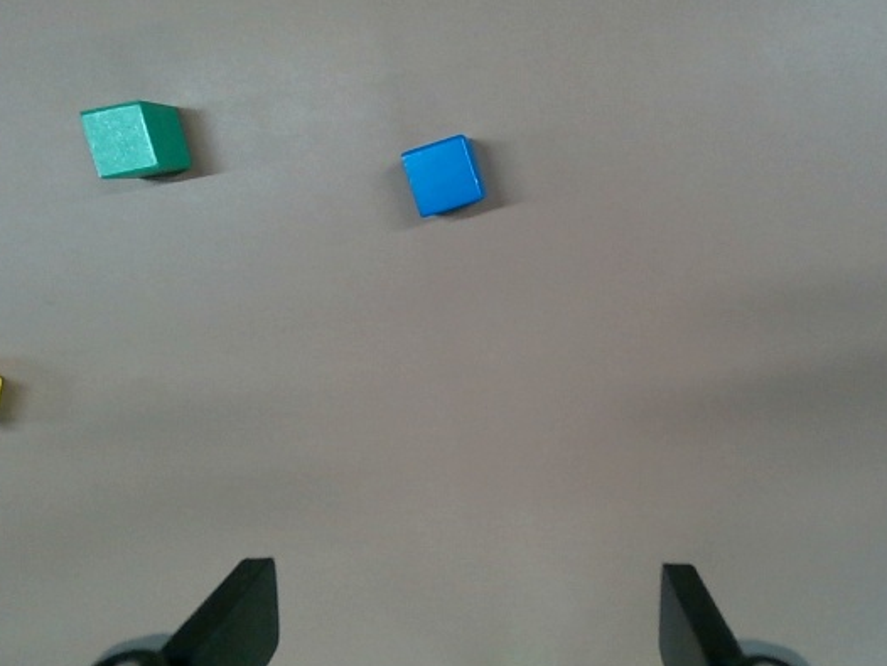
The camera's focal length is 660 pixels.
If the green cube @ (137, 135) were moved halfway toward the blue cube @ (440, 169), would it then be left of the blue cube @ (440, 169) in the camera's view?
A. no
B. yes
B
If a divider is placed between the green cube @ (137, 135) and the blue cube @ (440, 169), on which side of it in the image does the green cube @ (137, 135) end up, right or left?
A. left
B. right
A
